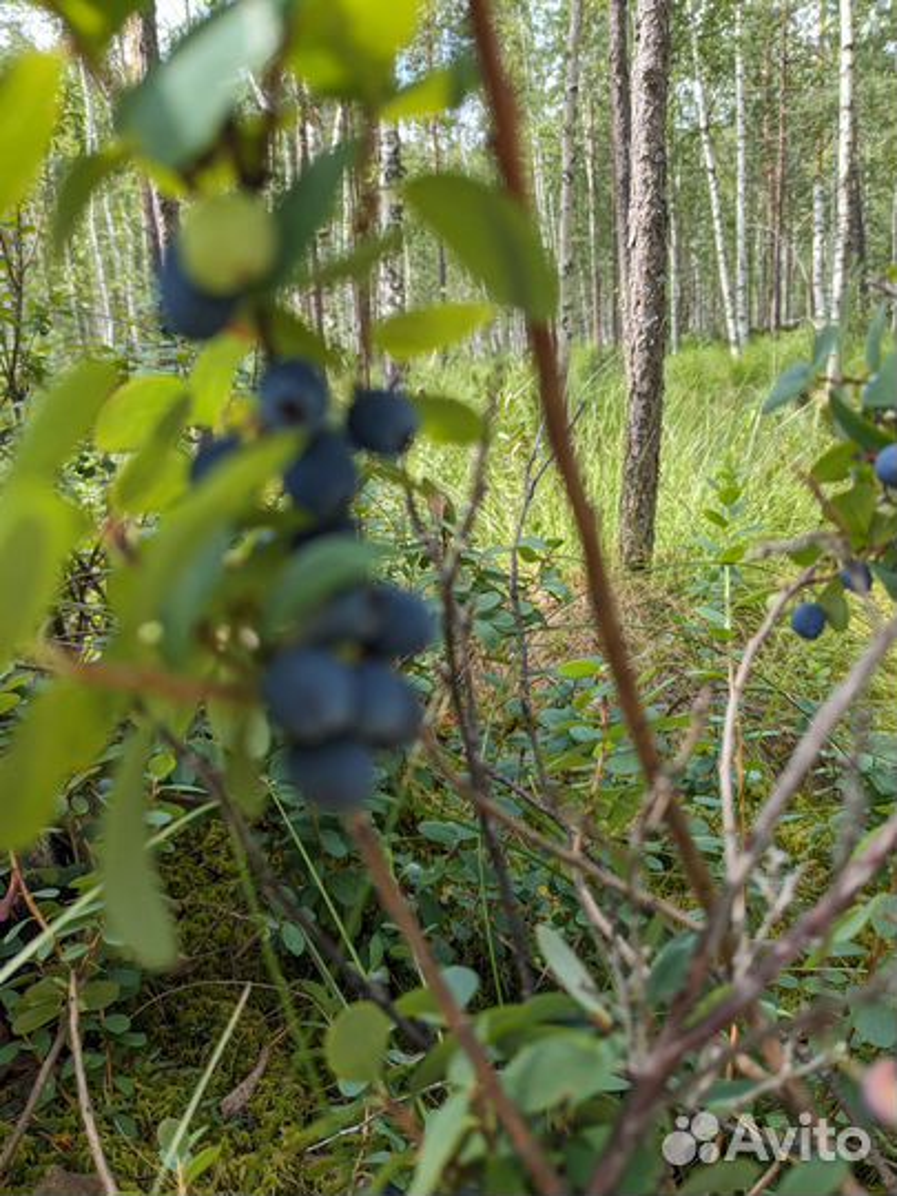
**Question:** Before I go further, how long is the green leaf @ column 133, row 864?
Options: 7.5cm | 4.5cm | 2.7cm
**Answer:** 2.7cm

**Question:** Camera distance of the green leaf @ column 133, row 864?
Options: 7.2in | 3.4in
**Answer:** 7.2in

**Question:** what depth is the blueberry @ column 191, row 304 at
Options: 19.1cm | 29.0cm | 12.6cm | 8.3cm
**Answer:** 19.1cm

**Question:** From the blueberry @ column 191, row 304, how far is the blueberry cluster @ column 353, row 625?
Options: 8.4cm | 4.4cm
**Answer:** 4.4cm

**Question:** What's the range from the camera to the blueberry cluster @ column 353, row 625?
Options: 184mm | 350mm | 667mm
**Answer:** 184mm

